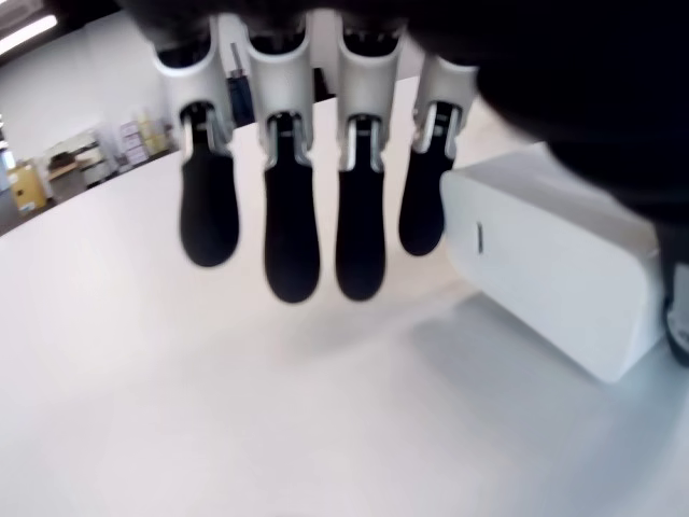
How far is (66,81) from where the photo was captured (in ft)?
14.963

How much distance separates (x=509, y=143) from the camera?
0.235 meters

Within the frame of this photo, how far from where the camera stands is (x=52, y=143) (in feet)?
15.682

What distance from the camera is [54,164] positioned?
4.684m

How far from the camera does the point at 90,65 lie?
4.657 m

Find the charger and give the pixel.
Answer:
(559, 270)

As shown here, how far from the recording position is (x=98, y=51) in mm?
4629

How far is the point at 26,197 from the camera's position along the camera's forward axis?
187.09 inches

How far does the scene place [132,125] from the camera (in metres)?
5.410
